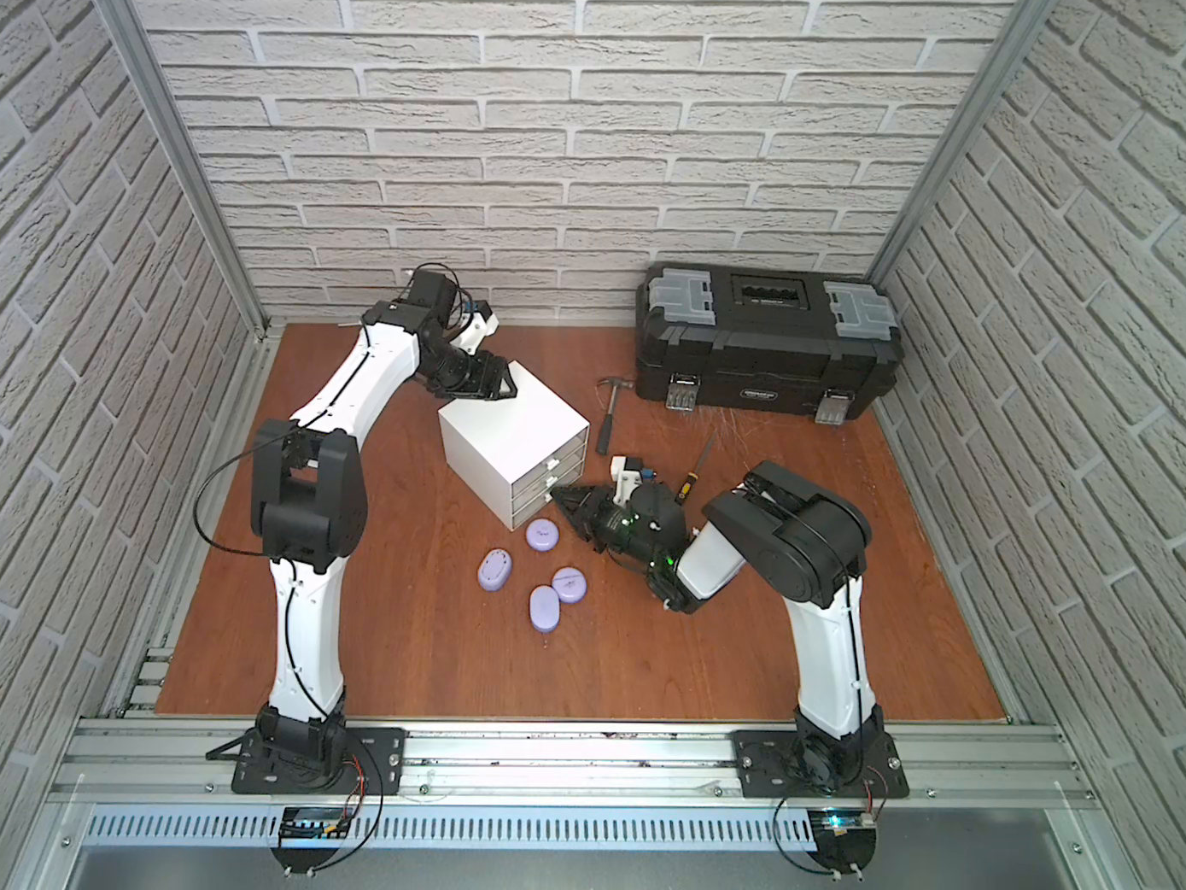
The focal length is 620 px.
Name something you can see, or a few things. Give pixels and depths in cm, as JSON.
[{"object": "white drawer cabinet", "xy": [517, 452], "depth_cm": 87.1}, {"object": "steel claw hammer", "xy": [613, 384], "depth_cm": 112.0}, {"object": "aluminium frame rail", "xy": [449, 762], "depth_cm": 76.6}, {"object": "black plastic toolbox", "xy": [820, 346], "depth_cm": 96.6}]
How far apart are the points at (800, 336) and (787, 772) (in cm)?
60.3
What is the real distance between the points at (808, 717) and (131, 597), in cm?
89.1
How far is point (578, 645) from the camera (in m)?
0.842
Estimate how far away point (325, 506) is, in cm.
55.8
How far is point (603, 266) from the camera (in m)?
1.162
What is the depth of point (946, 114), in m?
0.931
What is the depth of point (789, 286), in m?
1.045
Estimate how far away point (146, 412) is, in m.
0.901
